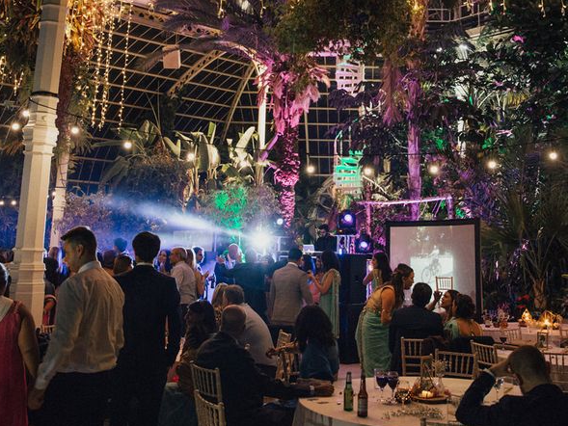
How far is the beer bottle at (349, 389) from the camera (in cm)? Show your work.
Opposite edges: (349, 371), (348, 412)
Physical size ≈ 22.7 cm
Size in the image = √((349 - 348)² + (412 - 371)²) = 41 px
Focal length ≈ 760 px
Depth = focal length × physical size / size in the image = 760 × 22.7 / 41 = 420.8 cm
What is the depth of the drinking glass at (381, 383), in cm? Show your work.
Opposite edges: (383, 370), (381, 401)
Physical size ≈ 20.2 cm
Size in the image = √((383 - 381)² + (401 - 370)²) = 31 px
Depth = focal length × physical size / size in the image = 760 × 20.2 / 31 = 495.2 cm
